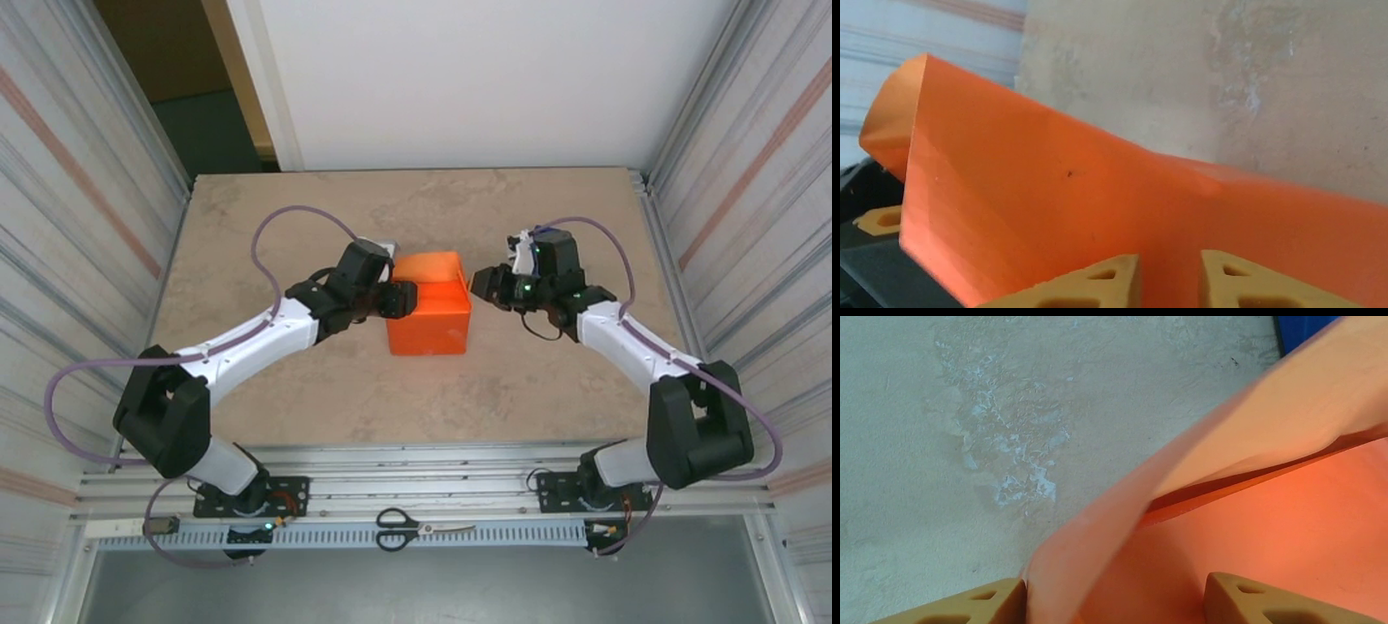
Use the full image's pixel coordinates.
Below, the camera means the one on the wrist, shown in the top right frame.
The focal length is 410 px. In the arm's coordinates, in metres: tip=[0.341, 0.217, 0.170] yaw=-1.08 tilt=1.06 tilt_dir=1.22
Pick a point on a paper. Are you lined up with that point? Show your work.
Paper: pixel (1098, 188)
Spot straight below the gripper: (1383, 252)
Error right in the image ≈ -0.010 m
Error up in the image ≈ 0.019 m
Image right, in the arm's axes = (cos(yaw), sin(yaw)) = (cos(-1.08), sin(-1.08)) = (0.471, -0.882)
Image up, in the arm's axes = (-sin(yaw), cos(yaw)) = (0.882, 0.471)
Move = error right × image right + error up × image up = -0.010 × (0.471, -0.882) + 0.019 × (0.882, 0.471) = (0.012, 0.018) m
Target = tip + move = (0.341, 0.217) + (0.012, 0.018) = (0.353, 0.235) m
Length of the move = √(0.012² + 0.018²) = 0.022 m
Lined up (within 0.02 m)? 0.022 ≥ 0.02, so no
